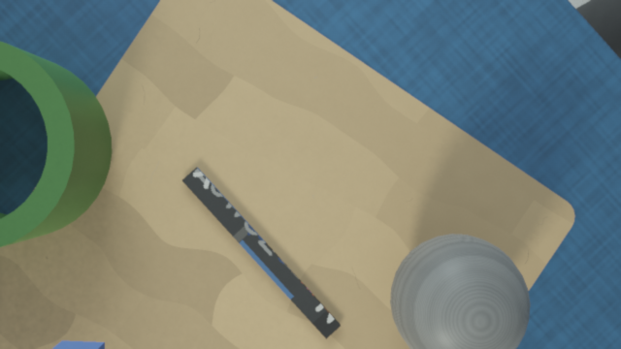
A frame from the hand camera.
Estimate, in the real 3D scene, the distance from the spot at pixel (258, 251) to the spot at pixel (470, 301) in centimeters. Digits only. 11.6
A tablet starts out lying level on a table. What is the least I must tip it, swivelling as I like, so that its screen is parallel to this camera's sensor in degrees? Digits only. 2
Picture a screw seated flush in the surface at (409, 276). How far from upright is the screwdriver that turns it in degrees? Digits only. 69
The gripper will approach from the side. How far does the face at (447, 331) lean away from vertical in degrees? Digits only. 66
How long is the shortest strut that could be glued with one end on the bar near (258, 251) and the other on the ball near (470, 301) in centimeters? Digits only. 3.4
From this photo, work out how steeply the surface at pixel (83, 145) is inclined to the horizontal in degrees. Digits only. 90
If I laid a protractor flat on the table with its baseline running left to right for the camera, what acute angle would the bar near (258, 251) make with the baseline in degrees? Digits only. 48
